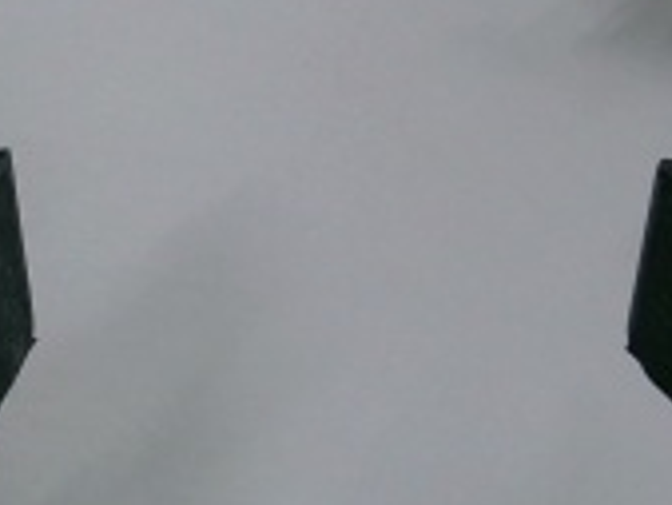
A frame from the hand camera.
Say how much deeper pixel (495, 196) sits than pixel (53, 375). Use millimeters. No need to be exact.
75
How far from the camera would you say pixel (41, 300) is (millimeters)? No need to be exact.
169
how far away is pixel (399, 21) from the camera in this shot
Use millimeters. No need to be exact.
263
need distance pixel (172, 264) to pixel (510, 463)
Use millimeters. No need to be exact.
86
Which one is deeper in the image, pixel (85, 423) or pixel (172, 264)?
pixel (172, 264)
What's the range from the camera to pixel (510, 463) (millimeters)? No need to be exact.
193
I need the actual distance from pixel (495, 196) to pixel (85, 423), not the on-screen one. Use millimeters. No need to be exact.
127
